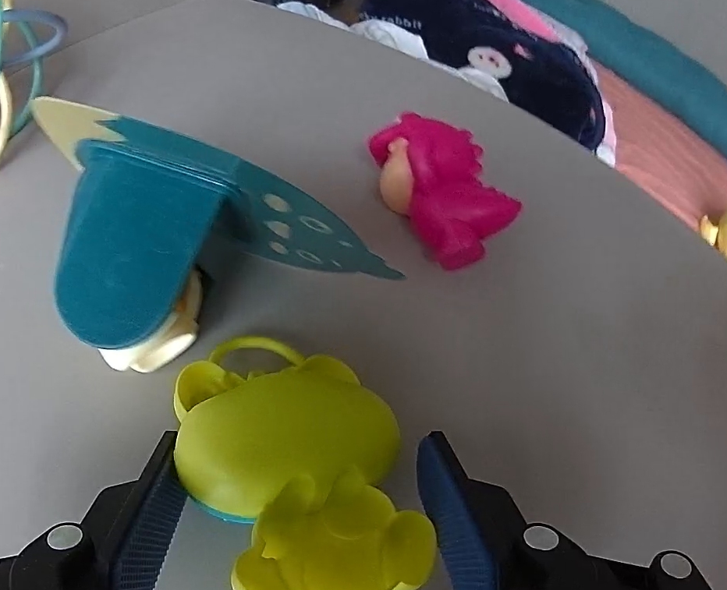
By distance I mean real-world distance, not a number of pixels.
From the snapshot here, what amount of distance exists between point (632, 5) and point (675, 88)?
1020 mm

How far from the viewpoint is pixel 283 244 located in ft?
0.444

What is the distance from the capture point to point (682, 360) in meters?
0.190

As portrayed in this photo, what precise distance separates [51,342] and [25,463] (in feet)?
0.127

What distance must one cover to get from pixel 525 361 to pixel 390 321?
0.051 metres

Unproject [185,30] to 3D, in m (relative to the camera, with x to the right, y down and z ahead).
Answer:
(-0.109, -0.177, 0.265)

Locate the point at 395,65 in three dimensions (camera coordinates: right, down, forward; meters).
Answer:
(0.023, -0.147, 0.284)

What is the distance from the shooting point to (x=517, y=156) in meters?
0.249

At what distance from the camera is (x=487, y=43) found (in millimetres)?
428

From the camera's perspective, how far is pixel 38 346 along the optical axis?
12.0cm

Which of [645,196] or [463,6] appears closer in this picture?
[645,196]

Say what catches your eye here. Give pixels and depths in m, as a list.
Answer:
- teal tape dispenser [140,245]: 0.102 m
- grey bench [577,385]: 0.163 m
- lime-green toy [296,478]: 0.097 m

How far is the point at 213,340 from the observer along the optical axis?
0.449ft

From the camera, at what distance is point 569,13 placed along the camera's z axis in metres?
1.352

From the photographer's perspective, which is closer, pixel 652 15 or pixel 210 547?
pixel 210 547

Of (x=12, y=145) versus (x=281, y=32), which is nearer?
(x=12, y=145)

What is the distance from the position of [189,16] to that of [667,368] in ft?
1.159

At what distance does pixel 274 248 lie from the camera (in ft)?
0.465
